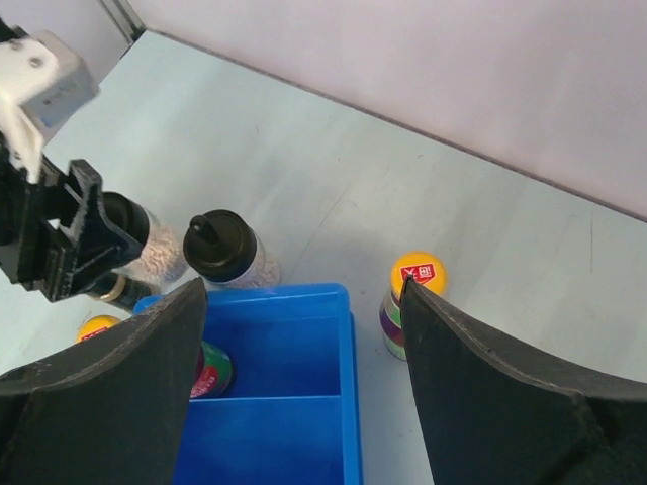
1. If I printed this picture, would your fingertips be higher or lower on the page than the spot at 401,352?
Higher
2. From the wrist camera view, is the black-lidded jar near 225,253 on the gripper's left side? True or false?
True
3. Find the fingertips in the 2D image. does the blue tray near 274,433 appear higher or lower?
Lower
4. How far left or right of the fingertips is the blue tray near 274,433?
2.8 cm left
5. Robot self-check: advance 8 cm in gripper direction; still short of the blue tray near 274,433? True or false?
False
